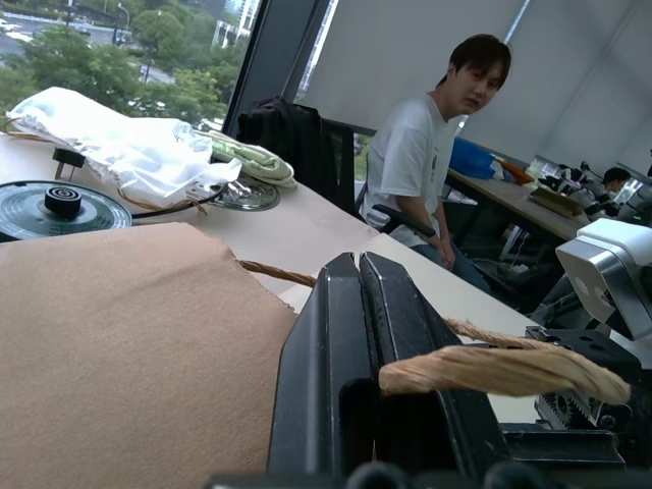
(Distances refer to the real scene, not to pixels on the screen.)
- need distance point x=619, y=235 to point x=175, y=333
A rough figure will do. Don't use digits.
- eighteen centimetres
- need distance point x=368, y=208 to point x=428, y=134
A rough figure will do. Don't use digits.
- twenty-eight centimetres
- need distance point x=600, y=349 to point x=165, y=457
A rough figure will do. Don't use digits.
- seventeen centimetres
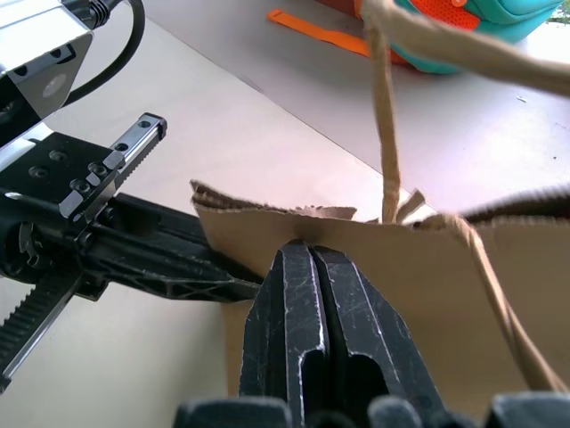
- need distance point x=364, y=280 to point x=269, y=99
A rough figure will do. Don't use digits.
- twenty-nine centimetres
- need distance point x=289, y=228 to point x=565, y=135
A rough figure will do. Don't use digits.
- twenty-nine centimetres
- need distance point x=305, y=279 to point x=37, y=94
A rough figure will do. Don't use digits.
- twelve centimetres
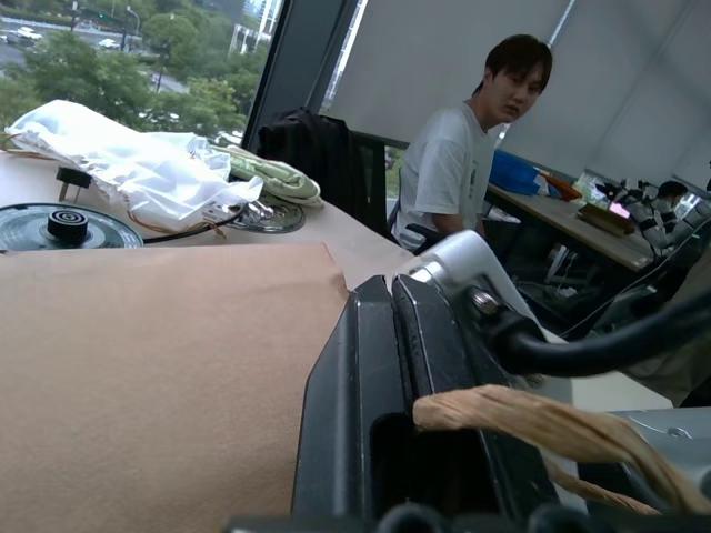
- need distance point x=30, y=224 to point x=244, y=204
A rough figure will do. Don't use digits.
- twenty-six centimetres
- need distance point x=133, y=402 to point x=249, y=241
A rough figure will do. Don't use digits.
- forty-three centimetres
- need distance point x=152, y=161 to point x=333, y=508
A rough figure will do. Don't use digits.
- forty-eight centimetres
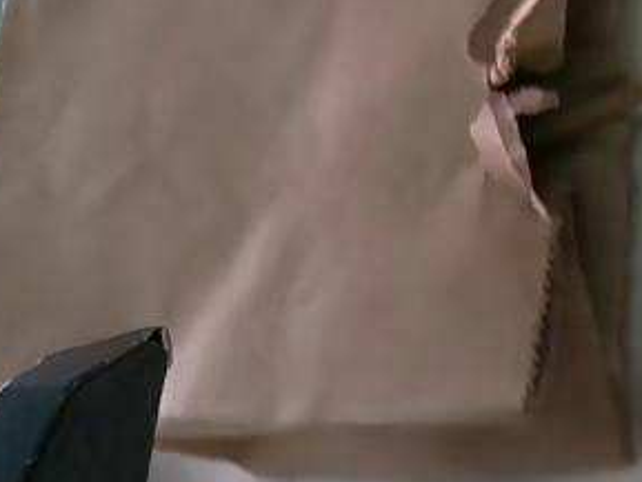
- need distance point x=36, y=223 to point x=636, y=383
A rough figure will do. Don't use digits.
- fourteen centimetres
- need distance point x=116, y=374 to point x=474, y=169
A rough figure will do. Don't use digits.
- nine centimetres
- need distance point x=281, y=358 to point x=145, y=267
A rough figure will do. Don't use digits.
- four centimetres
